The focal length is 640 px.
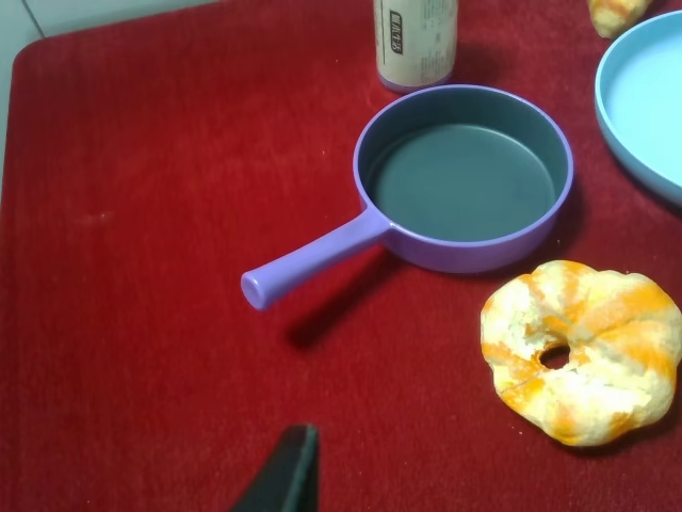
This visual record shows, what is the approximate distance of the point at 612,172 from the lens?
45.9 centimetres

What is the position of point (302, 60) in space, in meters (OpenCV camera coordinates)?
(-0.046, -0.172, 0.545)

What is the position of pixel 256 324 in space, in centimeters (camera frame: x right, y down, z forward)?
(-6.3, 3.7, 40.5)

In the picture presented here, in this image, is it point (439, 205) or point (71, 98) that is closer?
point (439, 205)

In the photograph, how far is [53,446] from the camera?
1.214 ft

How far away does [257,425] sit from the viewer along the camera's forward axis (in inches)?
14.55

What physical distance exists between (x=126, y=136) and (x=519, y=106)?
299 mm

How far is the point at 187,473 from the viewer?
1.173 feet

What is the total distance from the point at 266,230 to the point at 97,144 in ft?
0.548

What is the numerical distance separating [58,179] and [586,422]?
399 mm

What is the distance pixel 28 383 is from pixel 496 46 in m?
0.432

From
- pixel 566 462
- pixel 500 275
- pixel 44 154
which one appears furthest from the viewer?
pixel 44 154

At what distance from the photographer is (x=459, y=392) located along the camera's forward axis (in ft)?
1.224

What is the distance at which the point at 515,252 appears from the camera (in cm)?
40.4

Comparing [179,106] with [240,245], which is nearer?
[240,245]

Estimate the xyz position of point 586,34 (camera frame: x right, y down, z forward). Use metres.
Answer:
(0.191, -0.192, 0.545)

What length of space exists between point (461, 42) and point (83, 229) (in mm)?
337

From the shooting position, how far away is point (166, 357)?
396mm

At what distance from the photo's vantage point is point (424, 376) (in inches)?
14.96

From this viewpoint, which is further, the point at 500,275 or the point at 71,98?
the point at 71,98

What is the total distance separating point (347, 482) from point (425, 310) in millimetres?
114

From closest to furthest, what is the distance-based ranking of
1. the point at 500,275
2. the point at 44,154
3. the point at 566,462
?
the point at 566,462
the point at 500,275
the point at 44,154

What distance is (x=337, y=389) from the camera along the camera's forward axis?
378 mm
